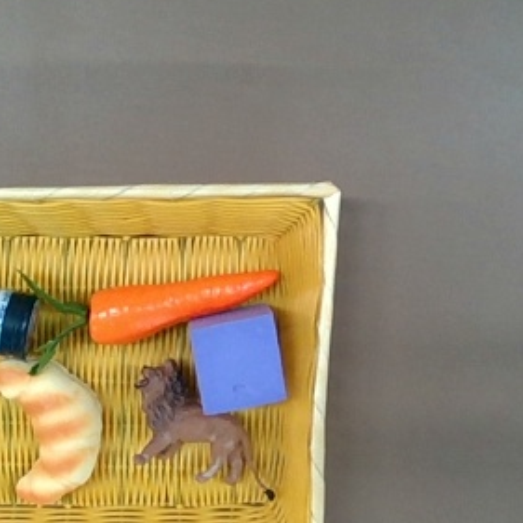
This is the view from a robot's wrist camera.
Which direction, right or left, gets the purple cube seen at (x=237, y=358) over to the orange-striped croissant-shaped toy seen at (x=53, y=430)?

Left

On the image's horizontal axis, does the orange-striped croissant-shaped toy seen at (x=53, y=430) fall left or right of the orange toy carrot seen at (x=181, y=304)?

Left

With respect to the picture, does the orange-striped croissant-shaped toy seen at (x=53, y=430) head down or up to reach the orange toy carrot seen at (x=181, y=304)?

Up

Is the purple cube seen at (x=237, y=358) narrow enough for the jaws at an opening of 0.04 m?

No

